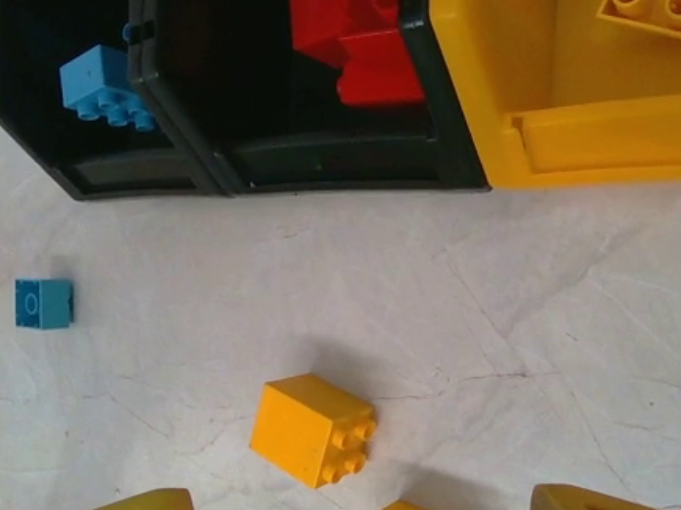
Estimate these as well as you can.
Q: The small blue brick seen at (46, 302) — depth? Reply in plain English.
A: Its depth is about 38.2 centimeters.
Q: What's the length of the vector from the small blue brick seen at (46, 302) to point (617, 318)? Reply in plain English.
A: It comes to 32.7 centimeters.
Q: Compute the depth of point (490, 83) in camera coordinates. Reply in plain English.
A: It's 18.0 centimeters away.
